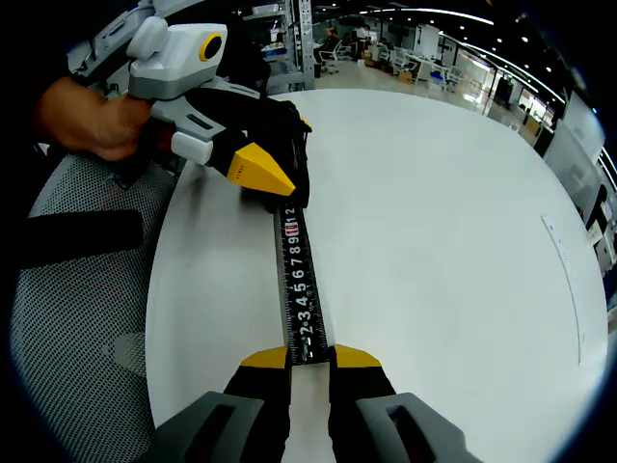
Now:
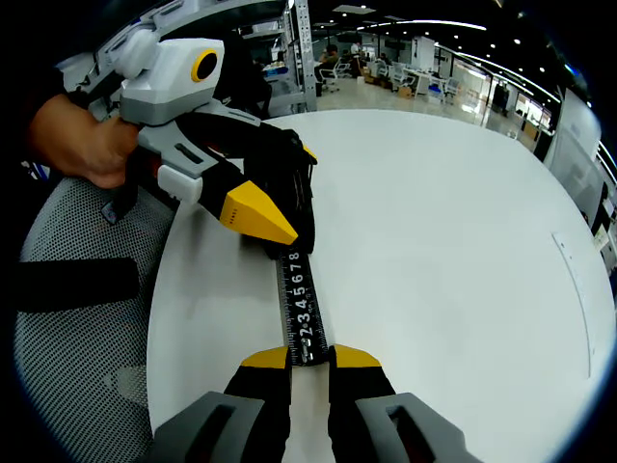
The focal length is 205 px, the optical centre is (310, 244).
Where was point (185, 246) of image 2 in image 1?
[186, 210]
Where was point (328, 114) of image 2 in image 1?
[326, 92]
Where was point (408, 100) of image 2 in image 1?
[408, 85]
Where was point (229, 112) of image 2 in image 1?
[231, 87]
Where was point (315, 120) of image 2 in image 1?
[313, 97]
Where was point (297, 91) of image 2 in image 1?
[295, 71]
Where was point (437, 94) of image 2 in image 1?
[438, 81]
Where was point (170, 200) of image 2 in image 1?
[174, 171]
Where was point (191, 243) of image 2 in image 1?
[191, 207]
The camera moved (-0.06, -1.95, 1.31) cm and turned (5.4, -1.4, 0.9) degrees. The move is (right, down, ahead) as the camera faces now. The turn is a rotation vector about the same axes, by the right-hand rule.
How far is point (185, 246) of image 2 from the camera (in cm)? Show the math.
Match in image 1: (186, 210)
Lens distortion: too large to triangulate
Depth ≈ 18.6 cm
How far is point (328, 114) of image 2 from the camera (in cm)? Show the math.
Match in image 1: (326, 92)
Lens distortion: too large to triangulate
Depth ≈ 40.4 cm
